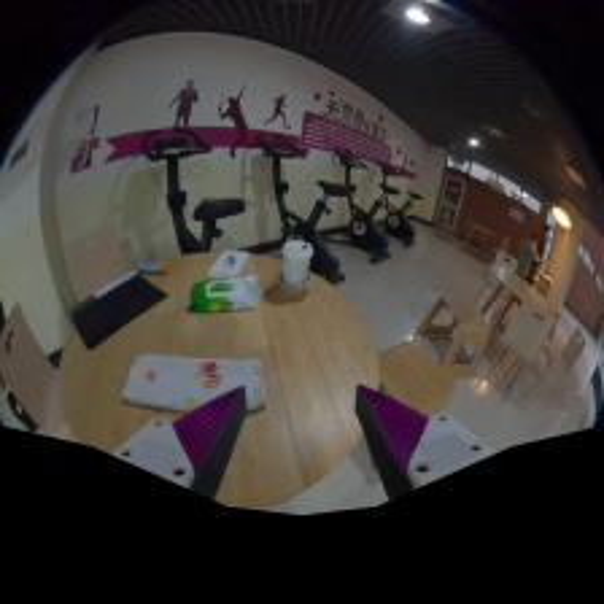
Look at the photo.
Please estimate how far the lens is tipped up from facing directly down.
55°

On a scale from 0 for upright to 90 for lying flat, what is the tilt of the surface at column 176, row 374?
89°

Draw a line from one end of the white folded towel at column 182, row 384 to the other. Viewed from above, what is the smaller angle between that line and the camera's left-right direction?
9°

